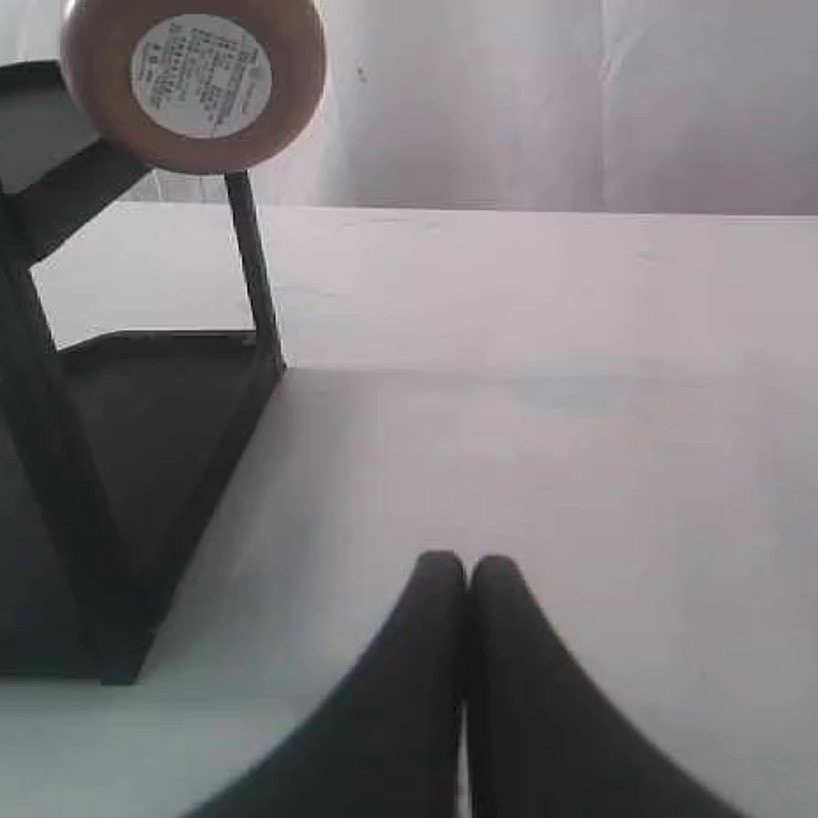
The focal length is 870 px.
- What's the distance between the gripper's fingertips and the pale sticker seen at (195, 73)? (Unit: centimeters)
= 23.2
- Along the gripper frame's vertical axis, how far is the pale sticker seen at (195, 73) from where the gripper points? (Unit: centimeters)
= up 6.8
